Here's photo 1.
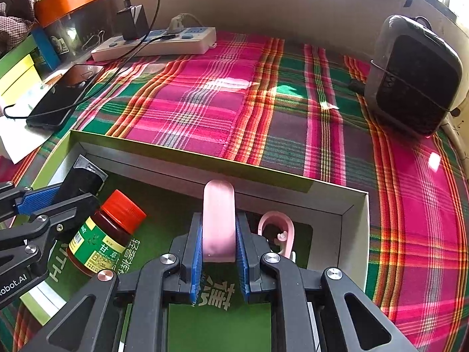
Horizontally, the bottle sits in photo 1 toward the left.
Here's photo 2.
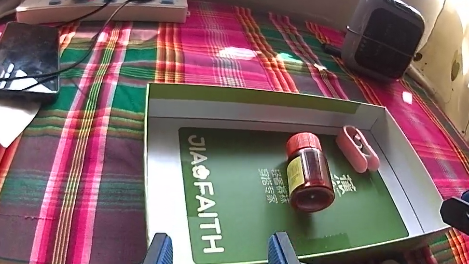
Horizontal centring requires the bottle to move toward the left.
